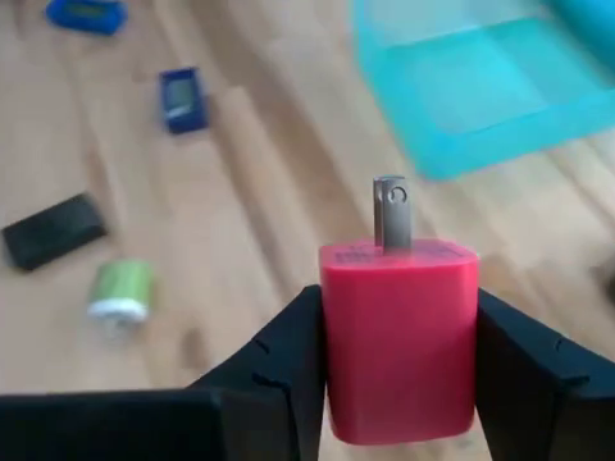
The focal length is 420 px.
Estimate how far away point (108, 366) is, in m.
0.27
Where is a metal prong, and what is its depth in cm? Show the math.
Pixel: (392, 197)
Endpoints: (391, 175), (393, 248)
Size in pixels = sqrt((393 - 391)**2 + (248 - 175)**2) = 73 px
True size ~ 1.6 cm
Distance from the camera = focal length * true size / size in pixels = 420 * 1.6 / 73 = 9.2 cm
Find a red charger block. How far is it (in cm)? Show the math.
Pixel: (400, 292)
Endpoints: (327, 337), (474, 337)
Size in pixels = 474 - 327 = 147 px
True size ~ 3.0 cm
Distance from the camera = focal length * true size / size in pixels = 420 * 3.0 / 147 = 8.6 cm
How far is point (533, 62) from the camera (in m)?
0.43
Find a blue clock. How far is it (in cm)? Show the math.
Pixel: (181, 91)
Endpoints: (162, 104), (202, 97)
Size in pixels = sqrt((202 - 162)**2 + (104 - 97)**2) = 41 px
True size ~ 3.4 cm
Distance from the camera = focal length * true size / size in pixels = 420 * 3.4 / 41 = 34.8 cm
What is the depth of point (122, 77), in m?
0.39
